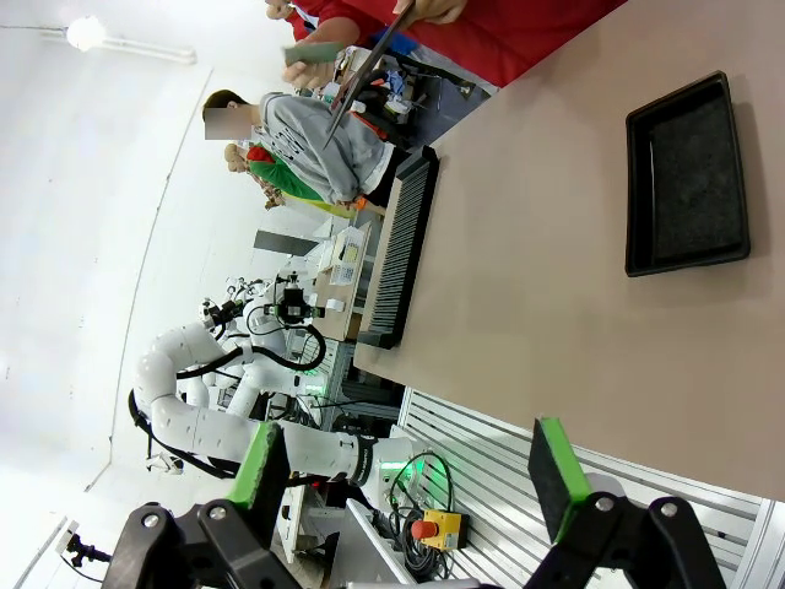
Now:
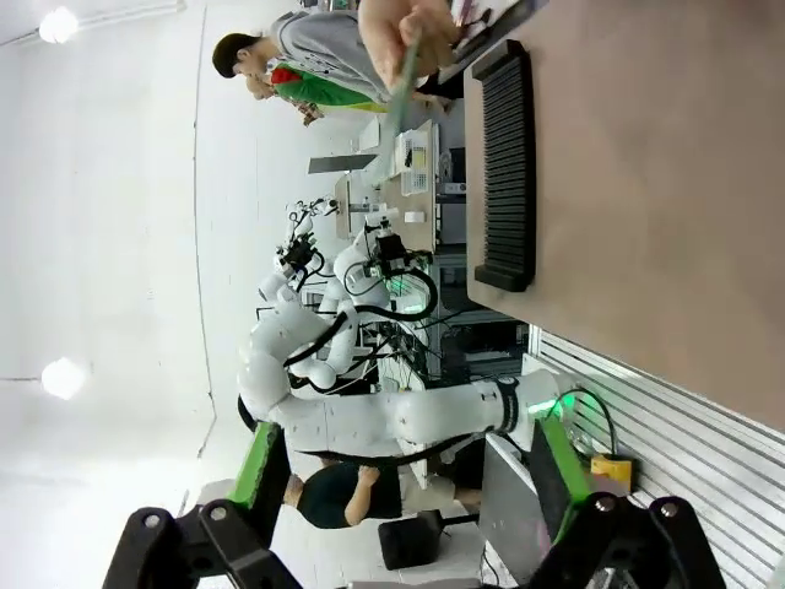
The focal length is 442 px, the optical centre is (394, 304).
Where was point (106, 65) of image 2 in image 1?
[109, 91]
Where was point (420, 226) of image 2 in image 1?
[338, 314]
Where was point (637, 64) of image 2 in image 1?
[502, 165]
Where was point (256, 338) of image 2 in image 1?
[160, 342]
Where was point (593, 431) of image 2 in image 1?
[437, 493]
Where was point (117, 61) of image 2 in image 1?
[120, 91]
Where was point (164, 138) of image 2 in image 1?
[138, 179]
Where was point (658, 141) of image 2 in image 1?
[501, 222]
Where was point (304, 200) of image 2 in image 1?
[245, 278]
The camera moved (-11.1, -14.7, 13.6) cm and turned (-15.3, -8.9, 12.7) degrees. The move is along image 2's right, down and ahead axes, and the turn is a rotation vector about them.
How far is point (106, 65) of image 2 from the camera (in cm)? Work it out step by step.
Match in image 1: (109, 91)
Lens distortion: too large to triangulate
Depth by eye ≈ 393.5 cm
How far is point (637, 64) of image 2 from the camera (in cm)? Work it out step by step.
Match in image 1: (502, 165)
Lens distortion: too large to triangulate
Depth by eye ≈ 46.3 cm
